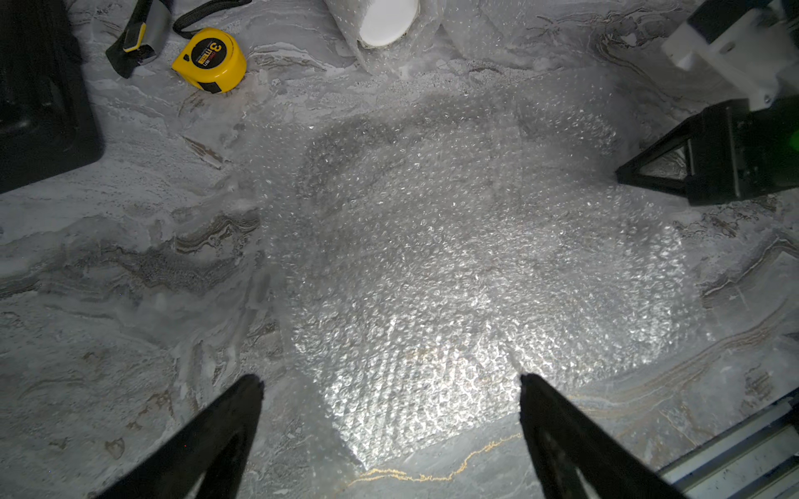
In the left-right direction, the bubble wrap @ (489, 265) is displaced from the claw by ten centimetres to the right.
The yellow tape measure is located thirty-three centimetres from the end effector's fingertips.
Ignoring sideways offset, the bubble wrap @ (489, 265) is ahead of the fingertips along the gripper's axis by eighteen centimetres.
